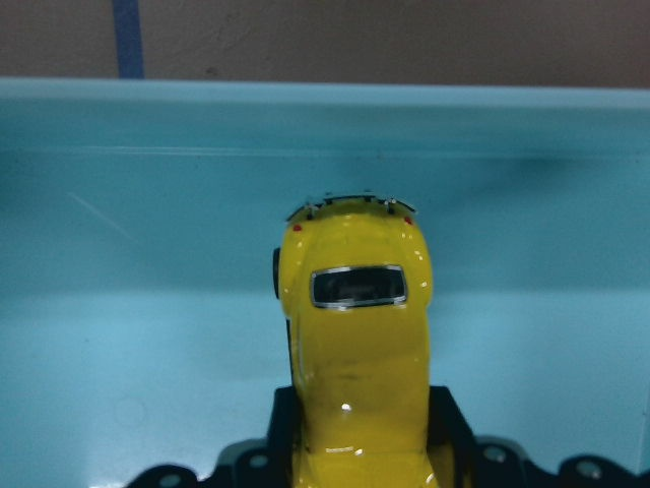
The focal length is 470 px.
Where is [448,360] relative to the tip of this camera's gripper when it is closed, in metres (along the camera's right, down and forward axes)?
(0.043, -0.005, 0.054)

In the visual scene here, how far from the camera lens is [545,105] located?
0.104 metres

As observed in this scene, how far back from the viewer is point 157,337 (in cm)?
20.4

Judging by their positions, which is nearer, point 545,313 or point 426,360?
point 426,360

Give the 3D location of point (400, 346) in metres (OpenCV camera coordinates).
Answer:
(0.021, 0.029, 0.135)

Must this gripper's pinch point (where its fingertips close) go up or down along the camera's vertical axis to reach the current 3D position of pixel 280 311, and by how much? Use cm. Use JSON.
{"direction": "up", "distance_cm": 2.8}

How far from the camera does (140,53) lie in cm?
18.9

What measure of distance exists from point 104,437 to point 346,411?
135mm

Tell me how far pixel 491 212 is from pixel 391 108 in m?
0.111

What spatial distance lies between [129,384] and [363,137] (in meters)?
0.147

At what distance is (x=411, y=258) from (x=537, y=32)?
126mm

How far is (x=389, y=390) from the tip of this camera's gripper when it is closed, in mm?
30

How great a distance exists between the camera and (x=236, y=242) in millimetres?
197

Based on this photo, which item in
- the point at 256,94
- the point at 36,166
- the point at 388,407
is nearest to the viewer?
the point at 256,94

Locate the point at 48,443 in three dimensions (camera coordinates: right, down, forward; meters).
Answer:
(-0.124, 0.089, 0.209)

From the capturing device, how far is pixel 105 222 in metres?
0.191

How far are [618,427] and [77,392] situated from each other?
0.820 feet

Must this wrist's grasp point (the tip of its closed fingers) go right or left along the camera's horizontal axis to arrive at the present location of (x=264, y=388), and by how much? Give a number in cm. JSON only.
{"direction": "left", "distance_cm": 4.0}

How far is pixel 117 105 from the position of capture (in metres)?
0.104

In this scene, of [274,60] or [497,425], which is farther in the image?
[497,425]

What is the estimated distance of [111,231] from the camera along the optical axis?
0.192 meters

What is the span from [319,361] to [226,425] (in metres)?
0.102

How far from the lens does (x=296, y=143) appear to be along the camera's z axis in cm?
17.9

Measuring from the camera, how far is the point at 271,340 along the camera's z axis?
20.7cm

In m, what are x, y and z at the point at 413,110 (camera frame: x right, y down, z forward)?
(0.020, -0.031, 0.108)

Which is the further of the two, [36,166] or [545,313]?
[545,313]

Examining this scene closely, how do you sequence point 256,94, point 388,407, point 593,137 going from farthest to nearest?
point 593,137
point 388,407
point 256,94
